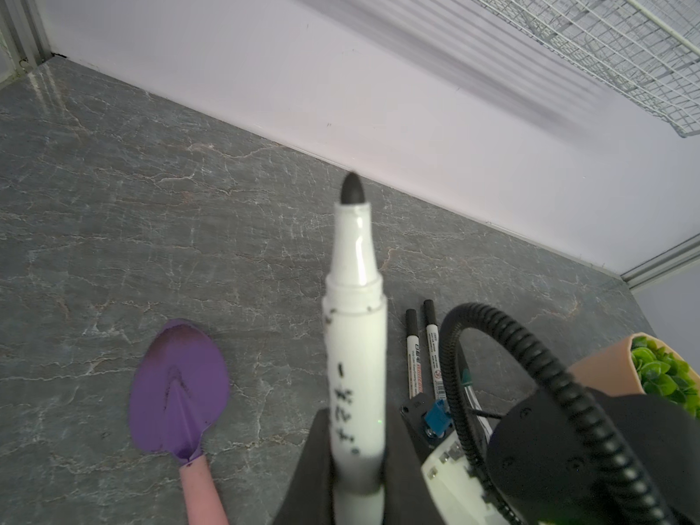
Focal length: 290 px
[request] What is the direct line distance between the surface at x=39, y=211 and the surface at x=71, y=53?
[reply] 11.3 in
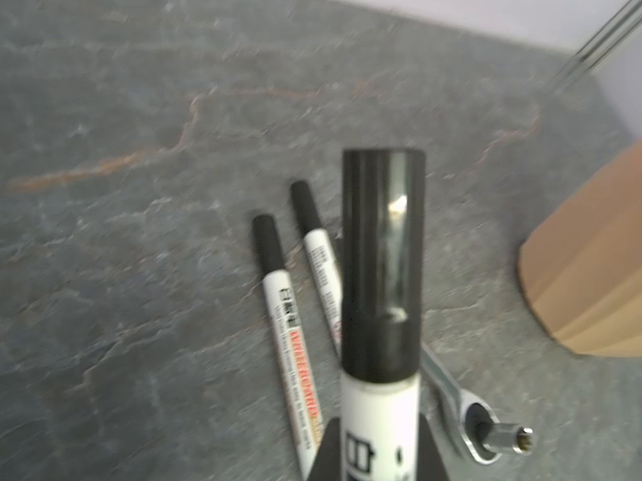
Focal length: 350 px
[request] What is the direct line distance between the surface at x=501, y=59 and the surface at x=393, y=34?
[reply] 6.8 in
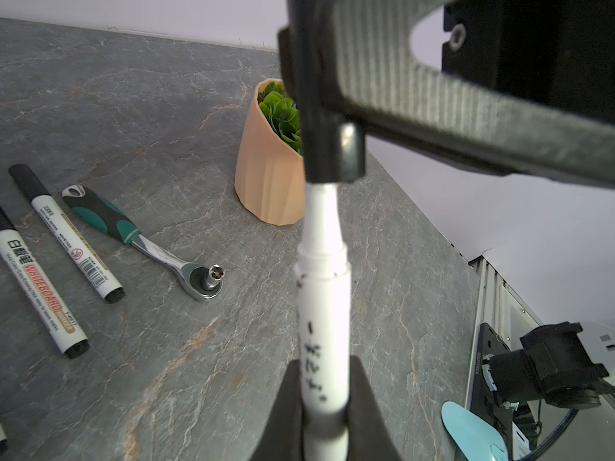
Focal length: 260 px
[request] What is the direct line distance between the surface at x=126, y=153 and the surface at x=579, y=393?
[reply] 22.5 in
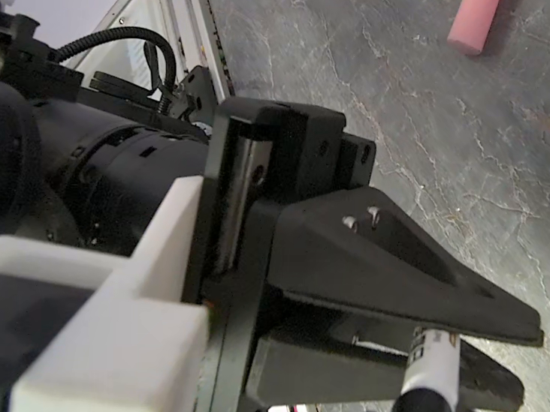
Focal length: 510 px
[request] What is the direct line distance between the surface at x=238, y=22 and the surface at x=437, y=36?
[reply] 9.7 in
